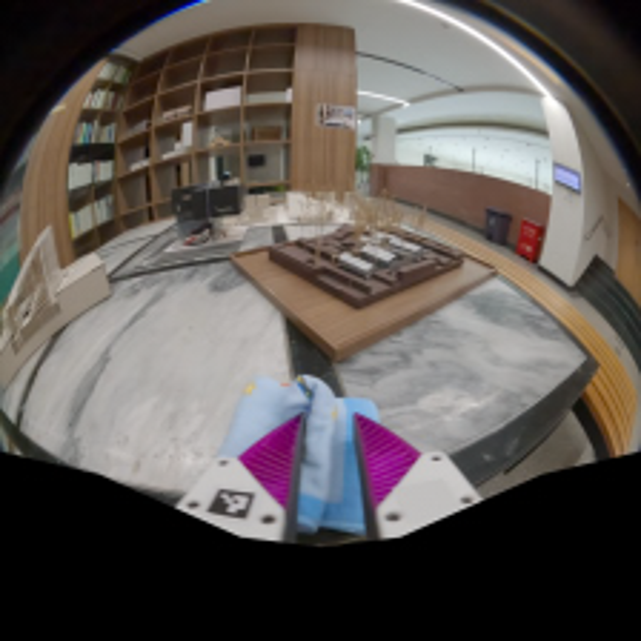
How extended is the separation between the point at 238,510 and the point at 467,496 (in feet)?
0.270

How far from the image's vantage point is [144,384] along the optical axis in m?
0.246

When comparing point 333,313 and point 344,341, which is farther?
point 333,313

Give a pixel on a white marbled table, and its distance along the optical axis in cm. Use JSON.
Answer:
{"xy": [201, 344], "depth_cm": 31.8}

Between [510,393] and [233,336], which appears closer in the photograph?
[510,393]

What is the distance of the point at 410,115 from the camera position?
16.031 ft

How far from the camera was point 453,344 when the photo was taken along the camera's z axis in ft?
1.064

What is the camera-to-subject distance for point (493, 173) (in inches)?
140.32

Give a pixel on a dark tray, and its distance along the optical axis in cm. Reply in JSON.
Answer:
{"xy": [373, 264], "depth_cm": 45.5}

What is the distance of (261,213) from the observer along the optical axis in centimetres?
109.3

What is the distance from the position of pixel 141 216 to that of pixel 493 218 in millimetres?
5323

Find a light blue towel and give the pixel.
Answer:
(321,450)

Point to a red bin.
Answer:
(530, 241)

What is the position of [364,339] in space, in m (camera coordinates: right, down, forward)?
(0.055, 0.024, 0.312)

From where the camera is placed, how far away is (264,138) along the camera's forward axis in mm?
2454

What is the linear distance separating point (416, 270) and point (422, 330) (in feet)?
0.501

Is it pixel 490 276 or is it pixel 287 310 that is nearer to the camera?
pixel 287 310

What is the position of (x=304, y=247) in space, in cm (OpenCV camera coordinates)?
(-3.7, -16.8, 56.3)

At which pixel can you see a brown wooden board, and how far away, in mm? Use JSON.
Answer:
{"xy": [341, 327], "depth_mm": 345}

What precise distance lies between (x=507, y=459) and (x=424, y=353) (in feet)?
0.597

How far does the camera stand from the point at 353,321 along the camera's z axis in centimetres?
35.8

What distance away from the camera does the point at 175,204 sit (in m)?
0.737
